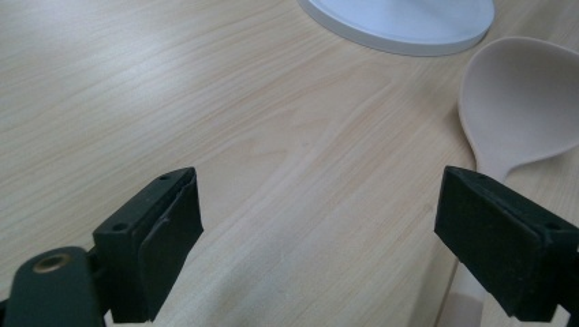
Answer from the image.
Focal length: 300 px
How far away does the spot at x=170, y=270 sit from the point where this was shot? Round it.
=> about 8 centimetres
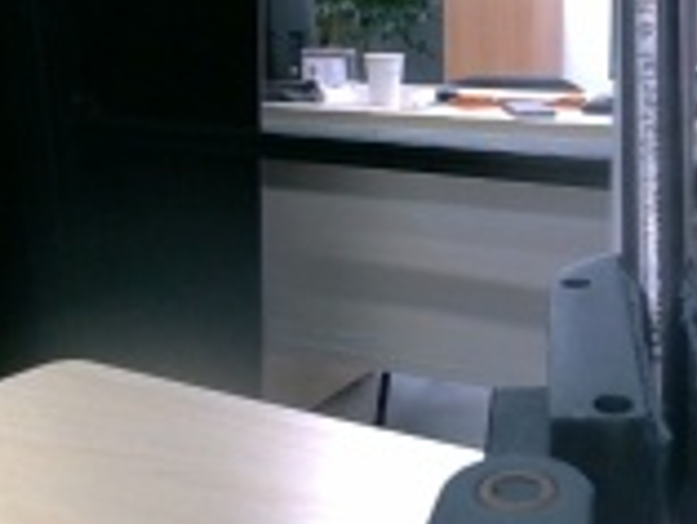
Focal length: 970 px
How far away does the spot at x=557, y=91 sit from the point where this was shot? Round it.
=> about 207 centimetres
